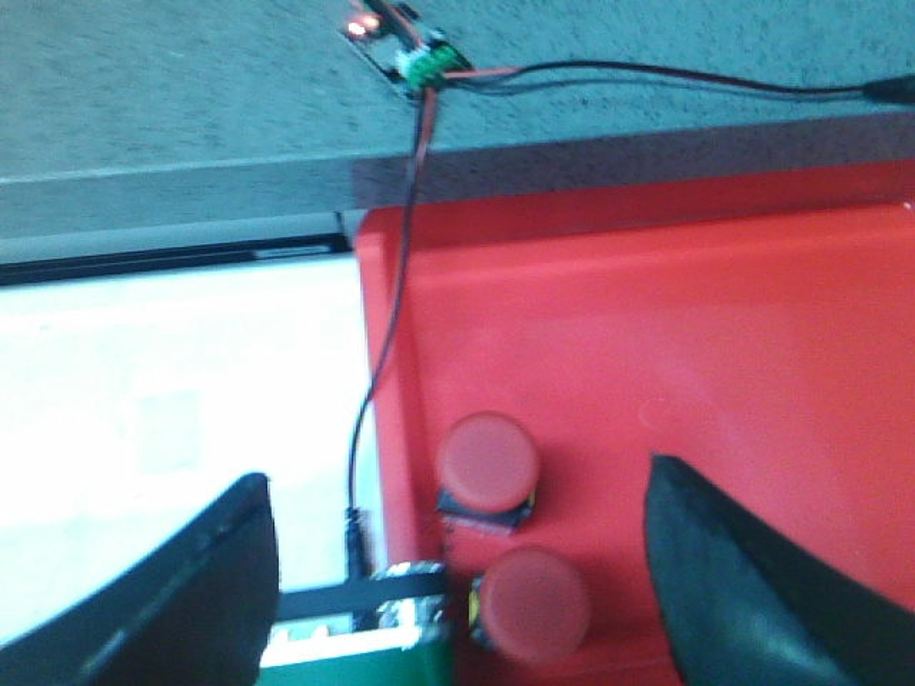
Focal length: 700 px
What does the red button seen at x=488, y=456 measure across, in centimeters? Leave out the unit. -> 3.6
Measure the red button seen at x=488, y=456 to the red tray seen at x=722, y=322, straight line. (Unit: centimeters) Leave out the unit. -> 17.7
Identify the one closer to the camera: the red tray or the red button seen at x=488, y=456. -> red button
